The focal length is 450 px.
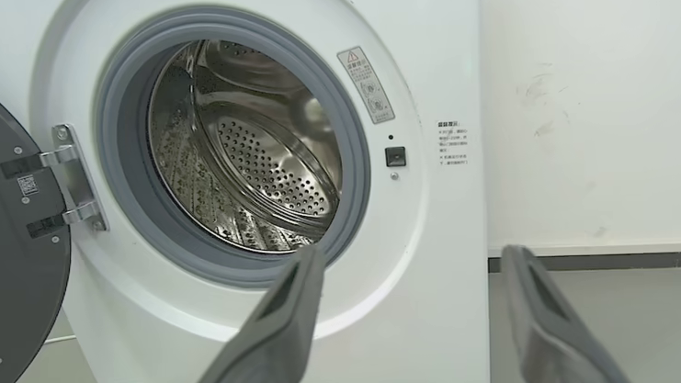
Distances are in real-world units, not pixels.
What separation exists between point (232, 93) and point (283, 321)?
897mm

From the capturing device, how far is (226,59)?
0.921 meters

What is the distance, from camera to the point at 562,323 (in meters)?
0.075

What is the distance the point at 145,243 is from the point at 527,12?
83.2 cm

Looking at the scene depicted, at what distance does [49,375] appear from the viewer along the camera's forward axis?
3.429 feet

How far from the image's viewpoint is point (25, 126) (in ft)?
1.945

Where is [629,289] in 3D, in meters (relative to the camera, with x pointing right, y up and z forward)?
(0.676, -0.227, 0.957)

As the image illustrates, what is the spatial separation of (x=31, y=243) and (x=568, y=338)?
0.637 meters

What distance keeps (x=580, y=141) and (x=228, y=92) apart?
0.761 metres

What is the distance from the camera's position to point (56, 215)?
59.0 cm

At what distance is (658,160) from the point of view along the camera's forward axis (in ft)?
3.069

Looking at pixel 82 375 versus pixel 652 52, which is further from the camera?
pixel 82 375

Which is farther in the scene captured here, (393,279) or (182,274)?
(182,274)

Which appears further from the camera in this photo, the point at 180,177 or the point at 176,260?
the point at 180,177

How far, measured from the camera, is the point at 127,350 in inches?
27.17

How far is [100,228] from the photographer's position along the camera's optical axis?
0.639 metres

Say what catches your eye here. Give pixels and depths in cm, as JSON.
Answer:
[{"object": "machine", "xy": [427, 44], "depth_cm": 43.5}]

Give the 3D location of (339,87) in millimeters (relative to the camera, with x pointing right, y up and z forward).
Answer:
(0, 110, 497)
